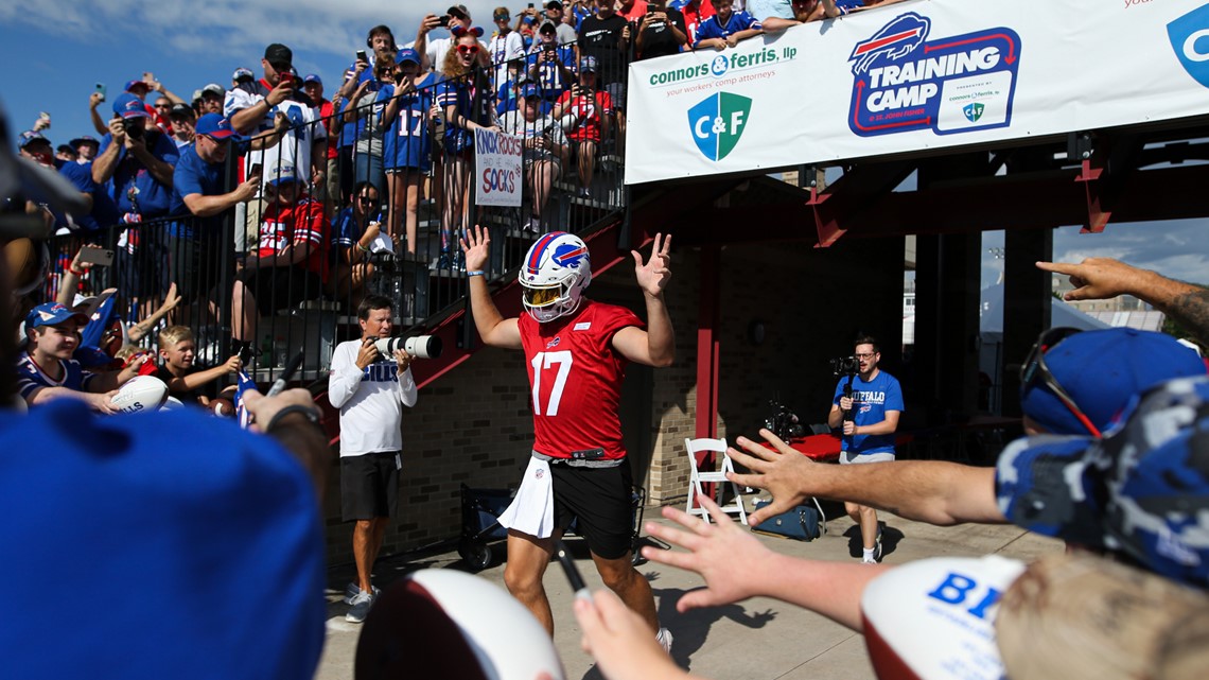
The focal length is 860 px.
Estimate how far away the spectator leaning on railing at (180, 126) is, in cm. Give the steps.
Edge pixels: (177, 103), (181, 149)
Real size: about 36.8 cm
Size in pixels = sqrt((181 - 177)^2 + (149 - 103)^2) = 46 px
Distance from the camera = focal length * real size / size in pixels = 860 * 36.8 / 46 = 688.0 cm
